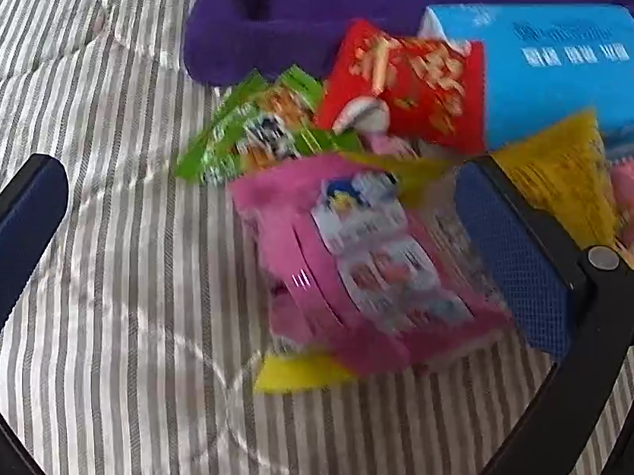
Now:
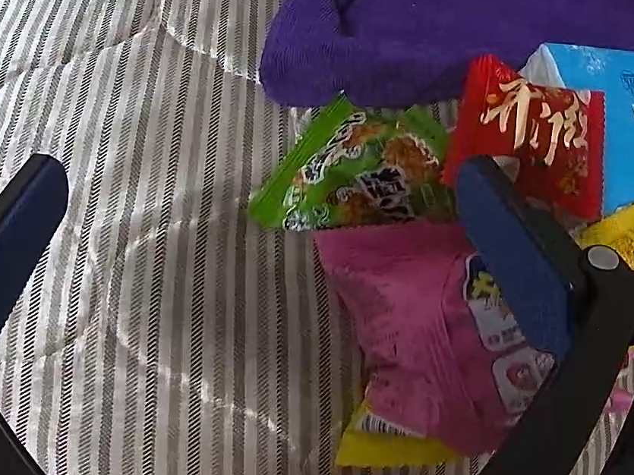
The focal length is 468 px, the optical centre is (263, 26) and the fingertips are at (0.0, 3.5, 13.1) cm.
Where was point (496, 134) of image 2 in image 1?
[362, 83]
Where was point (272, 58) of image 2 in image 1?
[191, 46]
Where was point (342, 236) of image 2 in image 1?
[245, 181]
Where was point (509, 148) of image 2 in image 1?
[371, 93]
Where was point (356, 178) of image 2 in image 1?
[246, 129]
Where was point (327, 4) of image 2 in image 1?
out of view
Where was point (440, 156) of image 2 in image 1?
[312, 105]
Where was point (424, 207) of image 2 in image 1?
[310, 152]
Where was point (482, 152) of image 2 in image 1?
[351, 99]
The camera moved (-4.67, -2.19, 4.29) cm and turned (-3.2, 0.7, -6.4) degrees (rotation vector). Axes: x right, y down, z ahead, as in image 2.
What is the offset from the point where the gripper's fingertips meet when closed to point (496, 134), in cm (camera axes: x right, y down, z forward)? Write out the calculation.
Same point in image 1: (362, 83)
Lens distortion: too large to triangulate
Estimated depth ≈ 14.6 cm
Right of the camera ≈ 8.2 cm
Down from the camera ≈ 3.8 cm
Offset = (right, down, depth) - fingertips = (8.2, 3.8, 14.6) - (0.0, 3.5, 13.1) = (8.2, 0.3, 1.5) cm
Between the fingers? no
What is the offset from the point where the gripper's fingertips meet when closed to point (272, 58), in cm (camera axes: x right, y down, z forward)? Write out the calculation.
Same point in image 1: (191, 46)
Lens distortion: small
Without the rotation = (191, 46) rotated by (3.2, -0.7, 6.4) degrees = (185, 11)
Shift in x = 185 - 272 = -87 px
Pixels from centre = 185 - 263 = -78 px
Depth = (focal length * move right - pixels from centre * move ahead) / shift = (468 * (-4.67) - (-78) * 4.29) / (-87) = (-2185.56 - (-334.62)) / (-87) = -1850.94 / (-87) = 21.3 cm
Right of the camera = (x - centre x) * depth / focal length = (272 - 263) * 21.3 / 468 = 0.4 cm
Down from the camera = (y - centre y) * depth / focal length = (58 - 26) * 21.3 / 468 = 1.5 cm
Offset = (right, down, depth) - fingertips = (0.4, 1.5, 21.3) - (0.0, 3.5, 13.1) = (0.4, -2.0, 8.2) cm
Between the fingers? no
